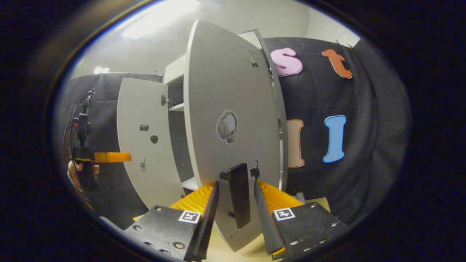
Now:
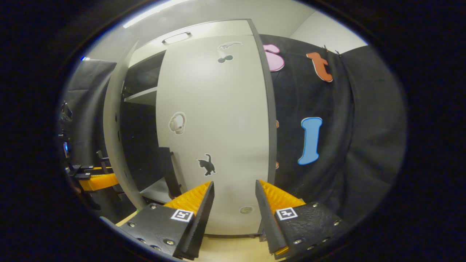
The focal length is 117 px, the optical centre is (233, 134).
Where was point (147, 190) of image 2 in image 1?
[187, 181]
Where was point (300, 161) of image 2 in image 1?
[325, 159]
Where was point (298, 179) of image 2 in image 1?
[324, 178]
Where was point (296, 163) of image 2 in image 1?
[321, 161]
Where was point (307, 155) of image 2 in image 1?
[331, 153]
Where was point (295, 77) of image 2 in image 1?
[314, 77]
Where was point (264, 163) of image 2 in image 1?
[279, 158]
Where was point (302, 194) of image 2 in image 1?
[326, 194]
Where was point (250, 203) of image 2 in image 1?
hidden
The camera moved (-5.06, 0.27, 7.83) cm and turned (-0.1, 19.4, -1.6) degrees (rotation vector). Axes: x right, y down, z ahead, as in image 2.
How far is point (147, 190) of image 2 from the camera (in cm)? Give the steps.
Match in image 1: (187, 181)
Lens distortion: too large to triangulate
Estimated depth ≈ 35.9 cm
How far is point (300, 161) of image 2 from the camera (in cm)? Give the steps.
Match in image 1: (325, 159)
Lens distortion: too large to triangulate
Estimated depth ≈ 55.8 cm
